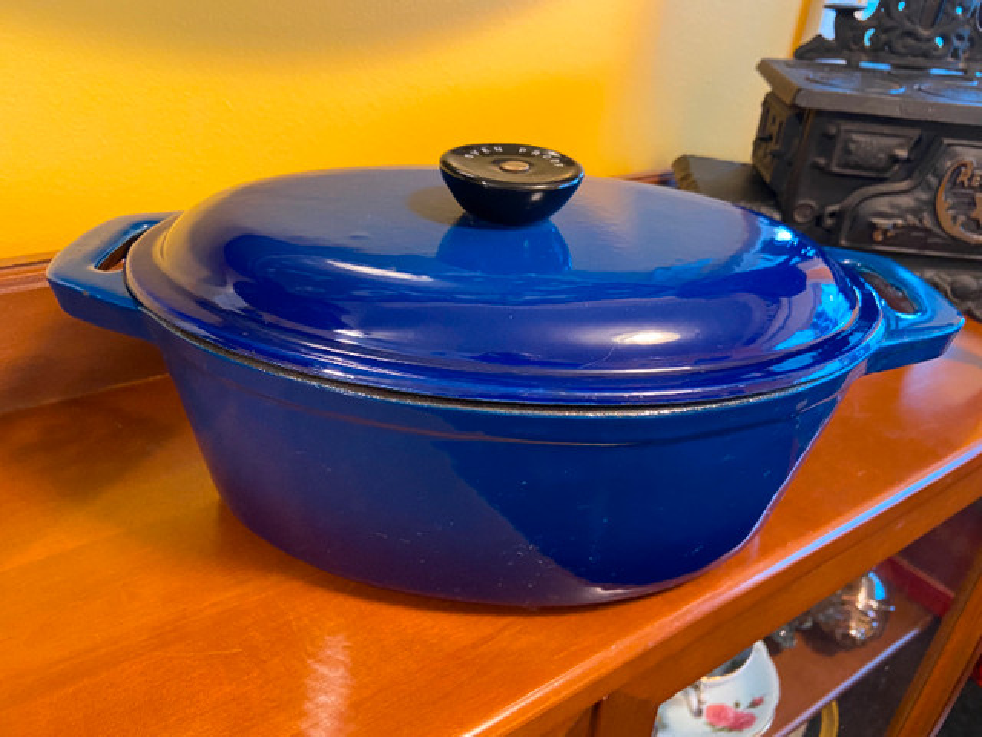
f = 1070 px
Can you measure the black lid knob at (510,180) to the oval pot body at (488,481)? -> approximately 118 mm
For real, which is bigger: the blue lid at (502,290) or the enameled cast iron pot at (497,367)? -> the enameled cast iron pot
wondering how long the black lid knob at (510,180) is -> approximately 54 mm
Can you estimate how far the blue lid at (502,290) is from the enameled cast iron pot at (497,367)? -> approximately 32 mm
